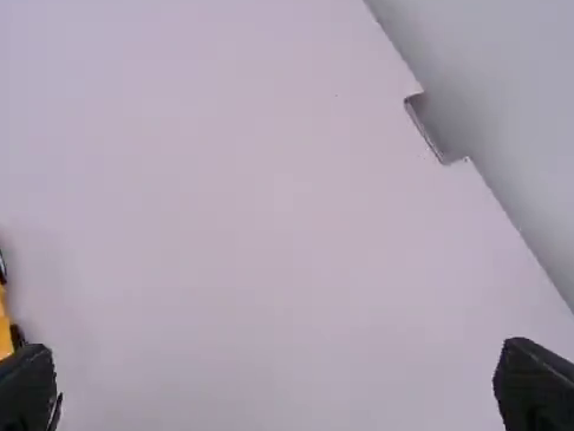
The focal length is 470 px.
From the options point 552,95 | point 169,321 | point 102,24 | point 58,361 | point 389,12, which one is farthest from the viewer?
point 389,12

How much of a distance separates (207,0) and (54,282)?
23.7cm

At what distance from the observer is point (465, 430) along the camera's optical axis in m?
0.289

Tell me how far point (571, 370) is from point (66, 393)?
0.729 feet

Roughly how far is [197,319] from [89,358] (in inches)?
2.30

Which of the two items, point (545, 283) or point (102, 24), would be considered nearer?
point (102, 24)

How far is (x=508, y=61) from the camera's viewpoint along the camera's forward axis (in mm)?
349

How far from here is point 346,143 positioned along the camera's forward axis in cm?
34.3

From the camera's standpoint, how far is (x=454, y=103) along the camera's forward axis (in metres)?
0.401

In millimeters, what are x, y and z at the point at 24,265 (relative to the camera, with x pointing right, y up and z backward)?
(-138, -26, -239)

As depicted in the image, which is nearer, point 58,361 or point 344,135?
point 58,361

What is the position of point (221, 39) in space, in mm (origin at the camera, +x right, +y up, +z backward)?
(-49, 132, -340)

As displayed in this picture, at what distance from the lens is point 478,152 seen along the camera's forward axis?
0.396 metres

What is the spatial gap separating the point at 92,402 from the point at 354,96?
275 millimetres

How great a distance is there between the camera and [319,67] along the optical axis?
14.34 inches

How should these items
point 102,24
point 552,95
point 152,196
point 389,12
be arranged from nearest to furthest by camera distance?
point 152,196 < point 102,24 < point 552,95 < point 389,12

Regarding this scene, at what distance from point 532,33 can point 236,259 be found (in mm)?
263

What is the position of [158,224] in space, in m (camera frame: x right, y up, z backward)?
(-0.076, -0.005, -0.272)

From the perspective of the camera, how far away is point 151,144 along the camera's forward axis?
28.9 cm

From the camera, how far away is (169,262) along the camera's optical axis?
0.872 feet

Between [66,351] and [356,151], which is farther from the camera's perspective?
[356,151]

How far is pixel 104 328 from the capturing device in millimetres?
241

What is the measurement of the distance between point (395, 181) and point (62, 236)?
22.8 centimetres
